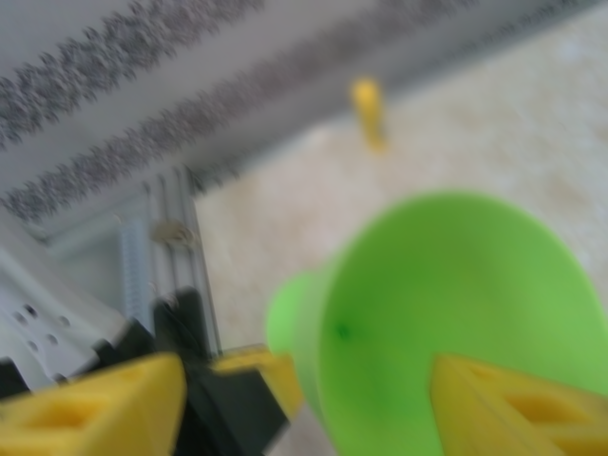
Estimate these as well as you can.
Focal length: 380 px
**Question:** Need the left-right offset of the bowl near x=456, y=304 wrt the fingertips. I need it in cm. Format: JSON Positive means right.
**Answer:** {"right_cm": 5.5}

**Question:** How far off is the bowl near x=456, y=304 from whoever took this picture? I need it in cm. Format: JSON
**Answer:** {"result_cm": 13.5}

